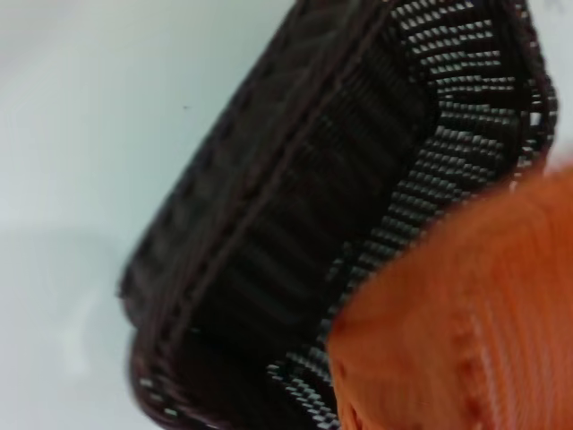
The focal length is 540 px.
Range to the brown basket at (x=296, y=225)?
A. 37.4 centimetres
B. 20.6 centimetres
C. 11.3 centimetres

A

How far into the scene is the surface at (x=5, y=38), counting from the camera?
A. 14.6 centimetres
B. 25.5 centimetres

B

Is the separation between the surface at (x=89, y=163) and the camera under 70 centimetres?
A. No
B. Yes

B

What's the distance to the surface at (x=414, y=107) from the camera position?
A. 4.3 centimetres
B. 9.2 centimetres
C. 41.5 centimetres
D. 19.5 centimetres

C

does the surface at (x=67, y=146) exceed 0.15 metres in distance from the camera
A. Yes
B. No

A

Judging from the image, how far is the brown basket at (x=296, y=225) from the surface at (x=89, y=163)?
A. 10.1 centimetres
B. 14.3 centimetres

B

